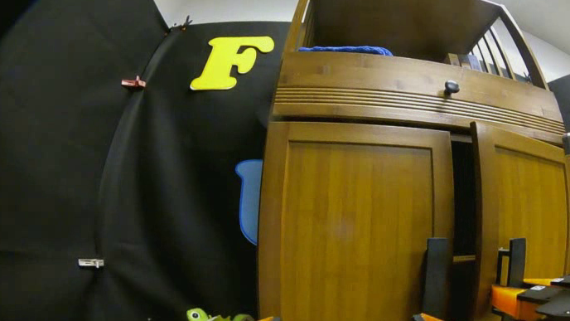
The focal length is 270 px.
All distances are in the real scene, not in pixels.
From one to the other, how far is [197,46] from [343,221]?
103.8cm

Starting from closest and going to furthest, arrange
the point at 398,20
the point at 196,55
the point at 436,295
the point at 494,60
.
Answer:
the point at 436,295 → the point at 494,60 → the point at 398,20 → the point at 196,55

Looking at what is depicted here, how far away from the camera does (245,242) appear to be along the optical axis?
0.811 meters

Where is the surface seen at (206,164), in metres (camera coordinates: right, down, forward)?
(-0.264, 0.010, 0.864)

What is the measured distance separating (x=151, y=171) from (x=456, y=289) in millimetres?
917

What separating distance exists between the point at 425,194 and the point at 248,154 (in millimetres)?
640

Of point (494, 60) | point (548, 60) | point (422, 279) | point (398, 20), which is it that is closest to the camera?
point (422, 279)

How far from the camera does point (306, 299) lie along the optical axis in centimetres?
31.9

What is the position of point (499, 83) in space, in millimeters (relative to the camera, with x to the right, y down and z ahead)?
(392, -190, 368)

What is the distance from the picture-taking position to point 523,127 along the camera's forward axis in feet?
1.092

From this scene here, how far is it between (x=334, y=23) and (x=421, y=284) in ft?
2.918

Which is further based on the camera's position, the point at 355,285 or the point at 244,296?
the point at 244,296

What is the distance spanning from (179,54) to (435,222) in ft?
3.705

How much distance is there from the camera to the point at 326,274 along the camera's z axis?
325mm

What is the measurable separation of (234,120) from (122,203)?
50.5cm

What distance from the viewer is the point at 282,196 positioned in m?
0.358

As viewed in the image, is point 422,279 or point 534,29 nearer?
point 422,279

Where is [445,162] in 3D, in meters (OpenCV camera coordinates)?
(0.237, -0.003, 0.345)

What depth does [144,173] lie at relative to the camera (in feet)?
2.732

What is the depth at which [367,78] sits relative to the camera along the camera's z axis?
1.332 ft

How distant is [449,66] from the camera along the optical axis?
15.55 inches

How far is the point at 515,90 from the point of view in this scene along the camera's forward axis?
0.357 meters

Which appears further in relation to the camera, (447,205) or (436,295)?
(447,205)
